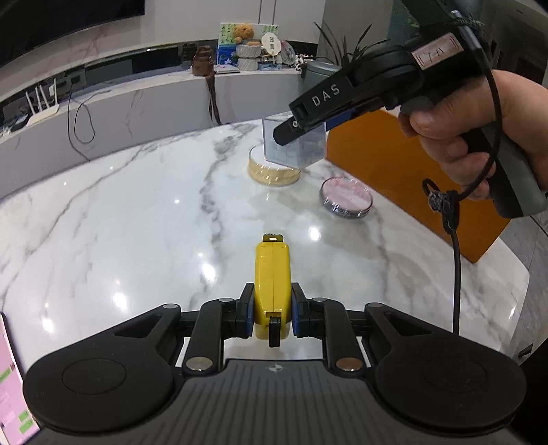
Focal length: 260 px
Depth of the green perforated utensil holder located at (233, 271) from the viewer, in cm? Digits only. No green perforated utensil holder in this image
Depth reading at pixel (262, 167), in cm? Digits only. 32.0
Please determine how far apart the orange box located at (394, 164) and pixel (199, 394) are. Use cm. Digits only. 34.2
